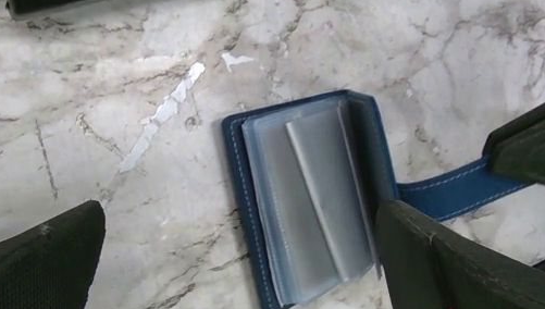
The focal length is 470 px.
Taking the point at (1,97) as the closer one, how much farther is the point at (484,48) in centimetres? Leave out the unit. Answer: 18.1
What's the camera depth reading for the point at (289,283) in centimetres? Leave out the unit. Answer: 23.8
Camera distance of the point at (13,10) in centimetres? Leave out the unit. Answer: 15.1
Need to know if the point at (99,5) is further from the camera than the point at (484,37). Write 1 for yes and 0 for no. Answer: 0
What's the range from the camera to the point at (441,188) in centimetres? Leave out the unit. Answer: 19.6
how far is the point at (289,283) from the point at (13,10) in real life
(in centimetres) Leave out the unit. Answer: 17.0
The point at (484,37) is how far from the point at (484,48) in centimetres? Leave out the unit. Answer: 0.8
